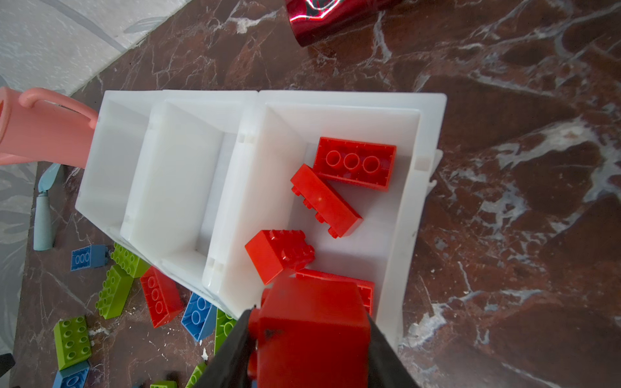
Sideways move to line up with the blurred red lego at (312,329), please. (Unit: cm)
0.4 centimeters right.
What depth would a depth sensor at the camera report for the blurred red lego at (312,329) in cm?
7.0 centimeters.
